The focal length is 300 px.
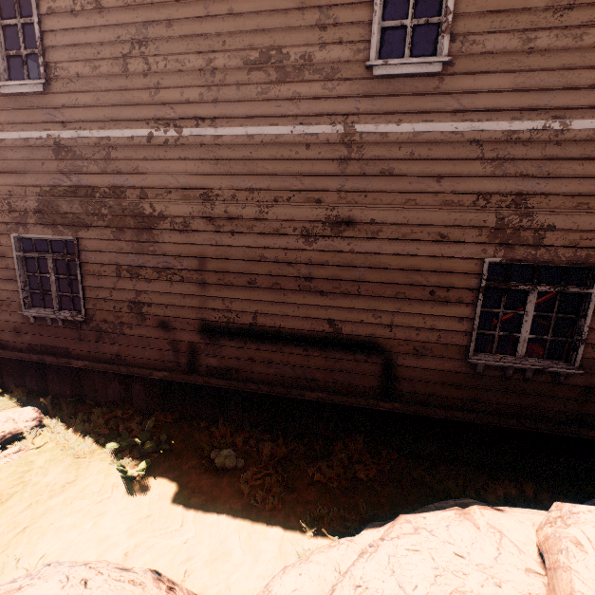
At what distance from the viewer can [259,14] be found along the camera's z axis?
4.13m

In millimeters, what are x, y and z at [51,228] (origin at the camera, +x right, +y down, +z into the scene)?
(-4395, -1241, 5472)

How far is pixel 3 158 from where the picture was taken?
5.36 metres

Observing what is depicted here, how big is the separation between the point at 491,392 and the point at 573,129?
3.62 meters

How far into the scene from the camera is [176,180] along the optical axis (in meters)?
4.83

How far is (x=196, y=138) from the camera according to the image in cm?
463

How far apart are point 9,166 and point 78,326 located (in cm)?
303

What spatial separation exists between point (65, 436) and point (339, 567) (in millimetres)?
4779

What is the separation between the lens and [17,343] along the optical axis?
20.3ft

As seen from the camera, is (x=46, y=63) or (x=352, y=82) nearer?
(x=352, y=82)

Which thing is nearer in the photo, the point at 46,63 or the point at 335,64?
the point at 335,64

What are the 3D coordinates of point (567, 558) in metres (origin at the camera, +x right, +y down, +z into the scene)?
(1.74, 1.68, 1.94)

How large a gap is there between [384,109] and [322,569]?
5271mm

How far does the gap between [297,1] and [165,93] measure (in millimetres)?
2229

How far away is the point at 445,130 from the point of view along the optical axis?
13.0 feet

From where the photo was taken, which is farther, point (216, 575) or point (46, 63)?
point (46, 63)

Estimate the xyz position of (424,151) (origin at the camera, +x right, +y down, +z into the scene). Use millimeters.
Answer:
(1710, -1964, 4066)

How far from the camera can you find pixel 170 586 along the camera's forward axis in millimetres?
2651

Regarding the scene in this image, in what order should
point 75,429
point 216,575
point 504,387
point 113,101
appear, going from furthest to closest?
point 75,429 → point 113,101 → point 504,387 → point 216,575

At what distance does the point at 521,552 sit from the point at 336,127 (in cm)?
492

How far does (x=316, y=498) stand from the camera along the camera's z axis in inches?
165

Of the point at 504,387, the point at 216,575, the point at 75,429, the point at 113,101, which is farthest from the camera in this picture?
the point at 75,429

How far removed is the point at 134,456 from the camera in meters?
4.84
